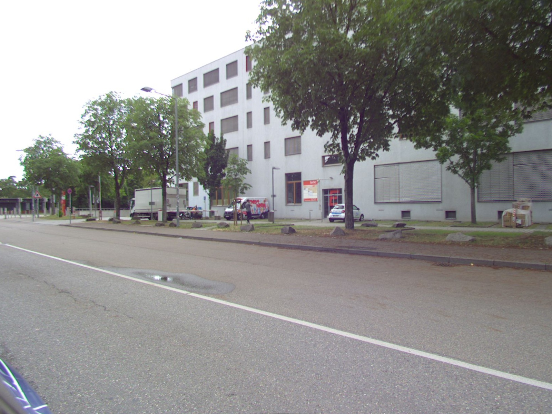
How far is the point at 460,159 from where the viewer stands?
24.5 metres

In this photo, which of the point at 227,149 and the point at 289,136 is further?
the point at 227,149

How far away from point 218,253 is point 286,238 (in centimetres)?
378

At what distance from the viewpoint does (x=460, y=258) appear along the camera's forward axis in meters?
8.59

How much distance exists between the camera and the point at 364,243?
12393 mm

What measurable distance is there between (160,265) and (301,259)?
153 inches

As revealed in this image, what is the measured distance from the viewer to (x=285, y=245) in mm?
12530

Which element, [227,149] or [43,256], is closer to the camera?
[43,256]

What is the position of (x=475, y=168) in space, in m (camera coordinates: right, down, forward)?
(13.01, -2.46, 22.09)

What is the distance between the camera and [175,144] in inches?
1053

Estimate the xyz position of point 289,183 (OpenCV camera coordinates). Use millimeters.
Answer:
(1528, -2519, 38059)

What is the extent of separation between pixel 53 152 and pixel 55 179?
14.7ft

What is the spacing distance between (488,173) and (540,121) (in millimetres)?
4464

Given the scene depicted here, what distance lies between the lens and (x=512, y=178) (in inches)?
953

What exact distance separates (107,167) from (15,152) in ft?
66.0

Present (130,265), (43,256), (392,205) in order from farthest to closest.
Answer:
(392,205) → (43,256) → (130,265)

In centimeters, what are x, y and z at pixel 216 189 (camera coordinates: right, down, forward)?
(-791, -231, 4642)

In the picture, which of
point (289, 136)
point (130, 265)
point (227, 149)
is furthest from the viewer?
point (227, 149)

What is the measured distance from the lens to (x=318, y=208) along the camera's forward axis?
35291 mm

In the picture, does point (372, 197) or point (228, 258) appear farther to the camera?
point (372, 197)

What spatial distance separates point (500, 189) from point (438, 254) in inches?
780

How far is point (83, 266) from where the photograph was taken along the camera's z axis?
9405 mm

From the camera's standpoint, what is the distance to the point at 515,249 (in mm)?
9583
